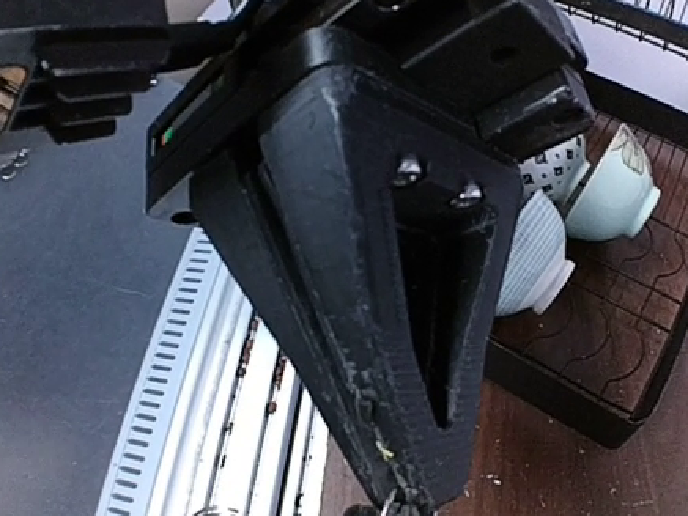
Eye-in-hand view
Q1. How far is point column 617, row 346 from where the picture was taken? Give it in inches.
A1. 15.5

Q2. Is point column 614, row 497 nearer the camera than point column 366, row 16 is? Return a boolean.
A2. false

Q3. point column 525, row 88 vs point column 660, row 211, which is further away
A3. point column 660, row 211

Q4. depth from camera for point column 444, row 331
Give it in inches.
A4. 4.4

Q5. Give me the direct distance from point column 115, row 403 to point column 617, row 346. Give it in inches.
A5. 16.0

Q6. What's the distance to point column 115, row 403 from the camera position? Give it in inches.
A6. 15.4

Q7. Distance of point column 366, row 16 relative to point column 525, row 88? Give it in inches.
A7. 1.5

